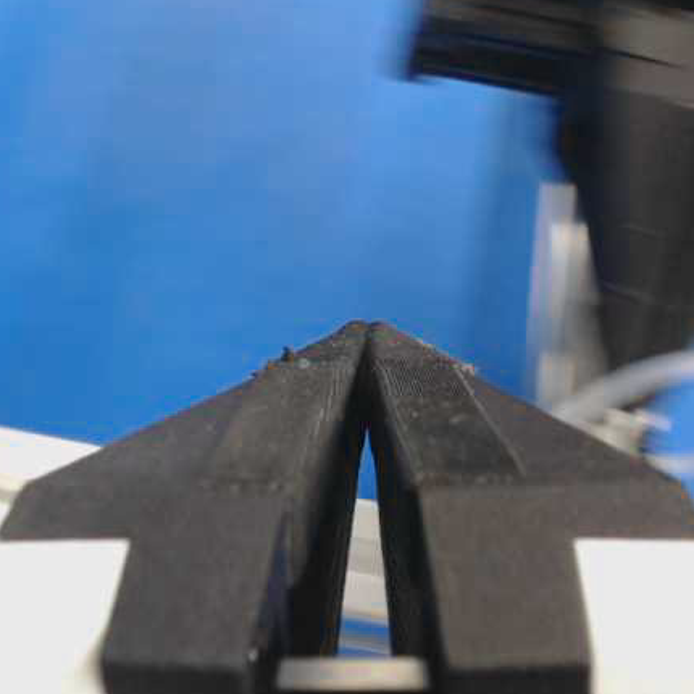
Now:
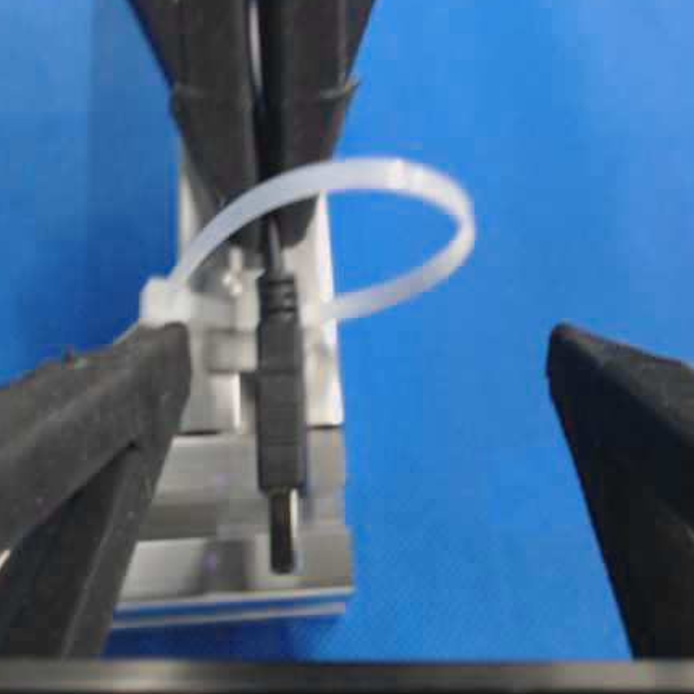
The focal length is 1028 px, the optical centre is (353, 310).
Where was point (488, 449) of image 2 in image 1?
out of view
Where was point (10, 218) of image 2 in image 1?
hidden
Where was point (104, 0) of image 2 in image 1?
[483, 217]
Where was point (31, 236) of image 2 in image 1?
hidden
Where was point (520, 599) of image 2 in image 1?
out of view
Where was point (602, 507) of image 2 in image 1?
on the gripper
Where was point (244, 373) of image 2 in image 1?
hidden
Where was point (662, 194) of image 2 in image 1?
out of view
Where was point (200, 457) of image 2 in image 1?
hidden
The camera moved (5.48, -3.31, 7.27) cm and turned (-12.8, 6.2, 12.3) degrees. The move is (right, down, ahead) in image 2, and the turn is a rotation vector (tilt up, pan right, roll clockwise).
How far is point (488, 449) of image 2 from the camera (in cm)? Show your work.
Same point in image 1: out of view, so can't triangulate
Estimated depth ≈ 21.9 cm
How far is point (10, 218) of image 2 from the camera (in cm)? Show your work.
Same point in image 1: hidden, so can't triangulate
Estimated depth ≈ 23.1 cm
